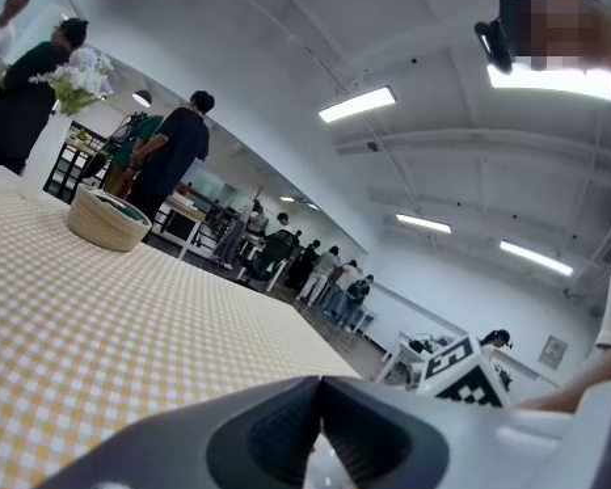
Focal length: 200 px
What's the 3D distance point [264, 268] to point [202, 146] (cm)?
162.7 centimeters

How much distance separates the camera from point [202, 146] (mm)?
1624 millimeters

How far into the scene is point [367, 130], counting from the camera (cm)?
323.6 centimeters

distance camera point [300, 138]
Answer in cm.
376.3 centimeters

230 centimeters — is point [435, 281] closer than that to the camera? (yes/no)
No

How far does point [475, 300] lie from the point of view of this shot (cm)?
321.2 centimeters

